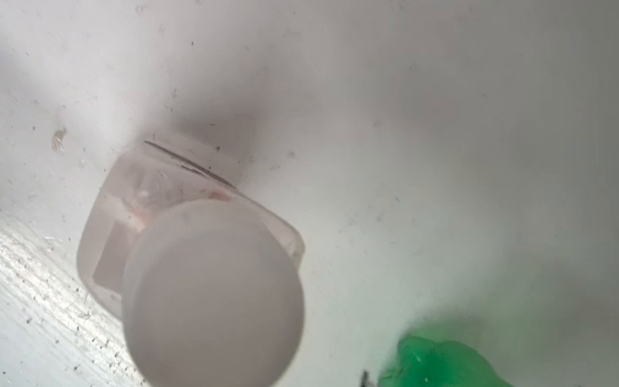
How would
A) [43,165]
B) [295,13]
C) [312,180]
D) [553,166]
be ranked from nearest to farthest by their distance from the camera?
[43,165] → [295,13] → [312,180] → [553,166]

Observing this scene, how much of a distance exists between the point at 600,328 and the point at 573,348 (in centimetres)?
2.0

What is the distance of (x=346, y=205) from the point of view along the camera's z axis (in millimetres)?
276

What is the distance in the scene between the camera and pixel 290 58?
24.8 centimetres

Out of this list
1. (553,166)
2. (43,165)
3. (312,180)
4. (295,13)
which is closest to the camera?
(43,165)

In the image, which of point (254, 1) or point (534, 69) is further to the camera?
point (534, 69)

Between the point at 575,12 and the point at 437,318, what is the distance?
0.178 m

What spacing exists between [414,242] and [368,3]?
12.8 cm

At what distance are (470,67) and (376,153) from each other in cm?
6.8

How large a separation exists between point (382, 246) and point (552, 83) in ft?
0.418

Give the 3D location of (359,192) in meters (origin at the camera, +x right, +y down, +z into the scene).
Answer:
(0.025, -0.001, 0.277)

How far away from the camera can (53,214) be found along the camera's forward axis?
22.4 centimetres

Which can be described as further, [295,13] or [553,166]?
[553,166]

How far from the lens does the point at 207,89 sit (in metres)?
0.237

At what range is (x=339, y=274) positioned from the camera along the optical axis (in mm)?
284

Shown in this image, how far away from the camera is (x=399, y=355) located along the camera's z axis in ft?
0.994

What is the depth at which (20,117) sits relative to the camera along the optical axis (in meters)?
0.208

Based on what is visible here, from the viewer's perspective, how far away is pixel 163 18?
0.727 ft

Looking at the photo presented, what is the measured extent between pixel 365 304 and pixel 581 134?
15.3 cm

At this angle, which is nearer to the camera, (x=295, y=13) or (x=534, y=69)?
(x=295, y=13)

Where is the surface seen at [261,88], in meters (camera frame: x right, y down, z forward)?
(-0.027, -0.053, 0.246)

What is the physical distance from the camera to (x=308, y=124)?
0.259m

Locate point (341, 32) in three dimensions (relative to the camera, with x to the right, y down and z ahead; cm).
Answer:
(1.5, -8.1, 25.5)
